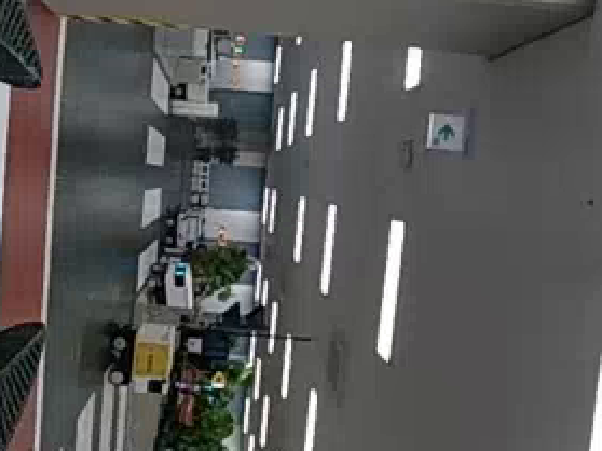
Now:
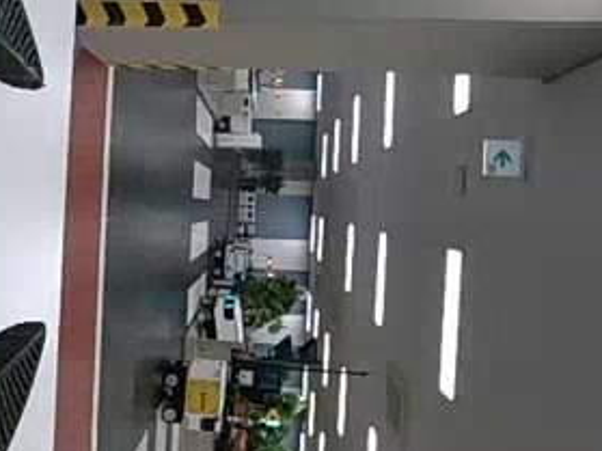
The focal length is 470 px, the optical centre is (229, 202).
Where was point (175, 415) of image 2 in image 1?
[123, 378]
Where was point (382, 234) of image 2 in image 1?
[332, 206]
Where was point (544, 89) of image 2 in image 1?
[490, 67]
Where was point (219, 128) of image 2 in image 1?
[174, 95]
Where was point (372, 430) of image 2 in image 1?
[313, 392]
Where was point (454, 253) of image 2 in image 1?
[397, 225]
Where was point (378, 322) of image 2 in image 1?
[324, 292]
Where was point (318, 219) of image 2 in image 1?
[271, 191]
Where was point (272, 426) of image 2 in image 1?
[218, 388]
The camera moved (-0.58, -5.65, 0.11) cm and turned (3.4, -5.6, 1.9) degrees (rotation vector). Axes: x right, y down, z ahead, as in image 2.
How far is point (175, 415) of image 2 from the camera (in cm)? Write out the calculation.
Match in image 1: (123, 378)
Lens distortion: small
With the camera's turn undone = (123, 378) rotated by (-3.4, 5.6, -1.9) degrees = (175, 410)
Parallax in y = 410 - 415 = -5 px, too small to triangulate
Depth ≈ 522.1 cm
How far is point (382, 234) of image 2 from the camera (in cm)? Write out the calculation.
Match in image 1: (332, 206)
Lens distortion: small
With the camera's turn undone = (332, 206) rotated by (-3.4, 5.6, -1.9) degrees = (382, 230)
Parallax in y = 230 - 234 = -4 px, too small to triangulate
Depth ≈ 654.5 cm
